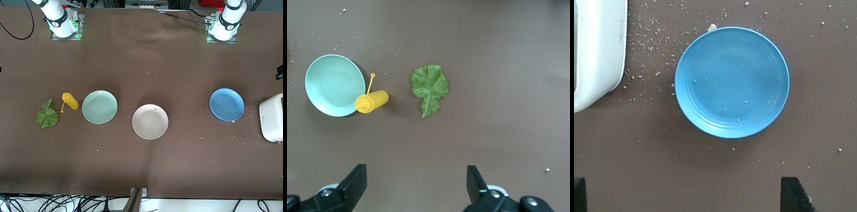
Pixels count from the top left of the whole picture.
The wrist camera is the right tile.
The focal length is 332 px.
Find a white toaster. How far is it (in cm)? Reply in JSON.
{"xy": [601, 21], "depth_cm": 44.7}
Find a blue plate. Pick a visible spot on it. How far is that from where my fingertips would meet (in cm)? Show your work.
Where the fingertips would meet: at (684, 184), depth: about 16.4 cm
Blue plate: at (731, 82), depth: about 58.4 cm
Ahead = object depth - fingertip depth = 58.4 - 16.4 = 42.0 cm
Right of the fingertips: about 5.6 cm
Down from the fingertips: about -2.3 cm
Straight-line distance = sqrt(ahead^2 + right^2 + down^2) = sqrt(42.0^2 + 5.6^2 + (-2.3)^2) = 42.4 cm
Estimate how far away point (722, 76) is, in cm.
58.3
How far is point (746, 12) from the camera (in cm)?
56.9
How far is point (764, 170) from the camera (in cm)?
61.6
